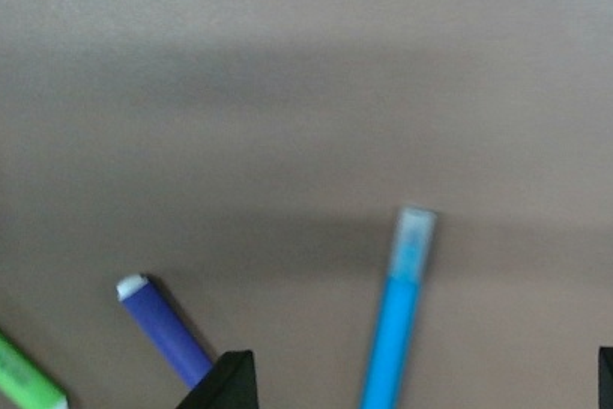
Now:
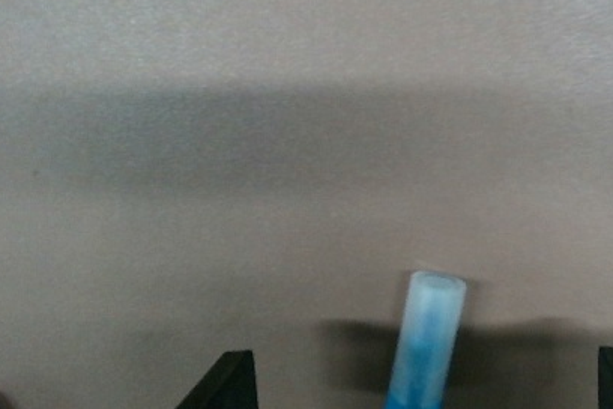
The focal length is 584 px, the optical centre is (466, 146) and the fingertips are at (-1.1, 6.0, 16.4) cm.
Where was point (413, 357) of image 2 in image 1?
[401, 251]
